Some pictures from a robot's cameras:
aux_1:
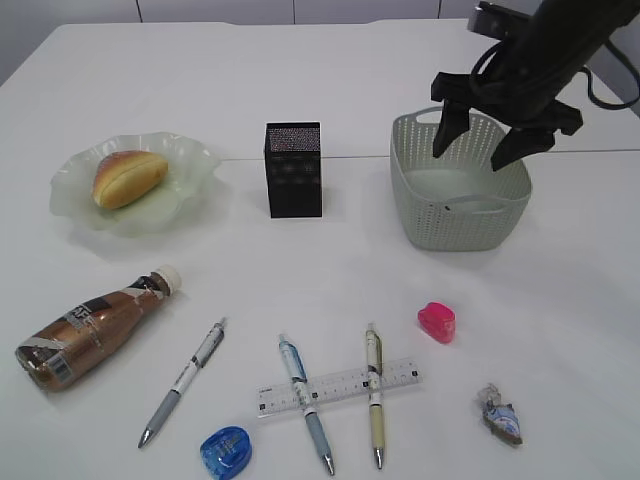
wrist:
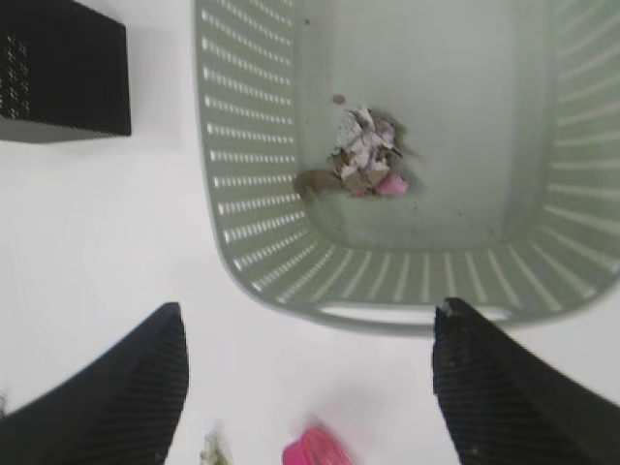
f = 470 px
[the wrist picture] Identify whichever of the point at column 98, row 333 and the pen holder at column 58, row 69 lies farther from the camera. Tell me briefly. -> The point at column 98, row 333.
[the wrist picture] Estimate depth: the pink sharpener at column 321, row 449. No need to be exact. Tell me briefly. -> About 26cm.
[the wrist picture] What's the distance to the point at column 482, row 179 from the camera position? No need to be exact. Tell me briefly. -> Its depth is about 24cm.
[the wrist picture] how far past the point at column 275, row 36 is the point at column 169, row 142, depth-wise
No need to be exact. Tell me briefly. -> It's 5cm farther away.
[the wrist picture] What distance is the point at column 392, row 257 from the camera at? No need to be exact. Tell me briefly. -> Around 25cm.
